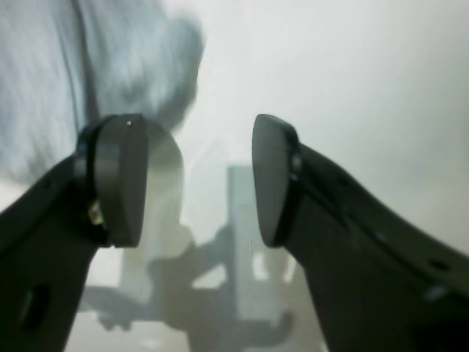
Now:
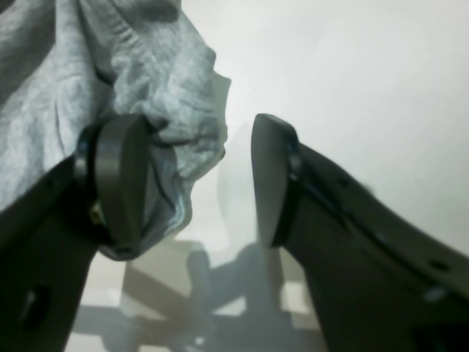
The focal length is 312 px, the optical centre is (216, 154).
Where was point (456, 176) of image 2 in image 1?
[324, 77]
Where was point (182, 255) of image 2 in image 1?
hidden
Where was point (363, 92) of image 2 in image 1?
[244, 14]
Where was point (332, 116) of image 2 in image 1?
[222, 37]
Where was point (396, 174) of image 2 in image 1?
[279, 81]
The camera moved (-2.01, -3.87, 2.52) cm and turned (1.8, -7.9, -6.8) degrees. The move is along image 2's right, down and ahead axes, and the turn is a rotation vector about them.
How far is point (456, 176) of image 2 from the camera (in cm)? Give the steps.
In image 1: (324, 77)
Lens distortion: small
With the camera's turn undone = (324, 77) rotated by (-1.8, 7.9, 6.8) degrees = (382, 100)
Shift in y = 100 - 176 = -76 px
Pixels from centre = 100 - 154 = -54 px
Depth = (focal length * move down - pixels from centre * move ahead) / shift = (312 * (-3.87) - (-54) * 2.52) / (-76) = (-1207.44 - (-136.08)) / (-76) = -1071.36 / (-76) = 14.1 cm
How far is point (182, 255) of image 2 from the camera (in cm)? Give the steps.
In image 1: hidden, so can't triangulate
Estimated depth ≈ 15.6 cm
